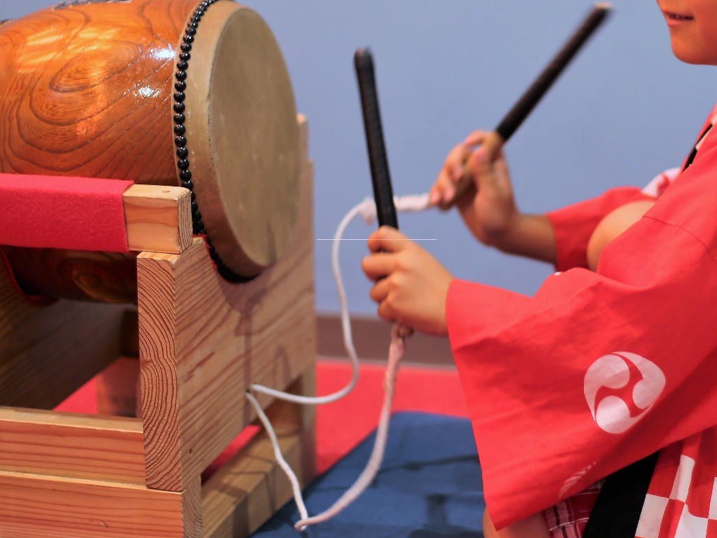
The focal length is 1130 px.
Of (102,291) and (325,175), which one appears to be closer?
(102,291)

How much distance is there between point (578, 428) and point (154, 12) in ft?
2.01

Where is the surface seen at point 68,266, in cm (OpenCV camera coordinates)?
(-30, 0, 124)

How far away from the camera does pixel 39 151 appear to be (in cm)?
117

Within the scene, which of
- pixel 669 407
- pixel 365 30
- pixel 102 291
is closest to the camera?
pixel 669 407

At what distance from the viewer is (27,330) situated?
1324mm

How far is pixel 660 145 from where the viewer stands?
172 cm

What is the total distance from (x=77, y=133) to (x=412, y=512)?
58 cm

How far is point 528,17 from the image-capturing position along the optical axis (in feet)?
5.72

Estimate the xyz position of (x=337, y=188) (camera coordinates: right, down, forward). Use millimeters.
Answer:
(-34, -135, 1920)

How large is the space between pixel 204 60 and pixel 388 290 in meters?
0.30

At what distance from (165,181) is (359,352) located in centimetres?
88

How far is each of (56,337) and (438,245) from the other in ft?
2.32

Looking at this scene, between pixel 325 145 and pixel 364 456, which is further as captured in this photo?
pixel 325 145

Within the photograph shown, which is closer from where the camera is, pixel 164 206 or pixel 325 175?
pixel 164 206

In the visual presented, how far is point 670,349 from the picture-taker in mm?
982

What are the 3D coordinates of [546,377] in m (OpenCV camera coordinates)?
(0.17, 0.10, 1.03)

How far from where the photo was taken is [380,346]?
196 centimetres

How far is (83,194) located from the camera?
113 centimetres

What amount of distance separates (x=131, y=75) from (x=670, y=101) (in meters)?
0.89

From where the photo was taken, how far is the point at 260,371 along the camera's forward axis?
1.38m

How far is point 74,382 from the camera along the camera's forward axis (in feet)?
4.78

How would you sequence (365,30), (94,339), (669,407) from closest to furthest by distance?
(669,407)
(94,339)
(365,30)
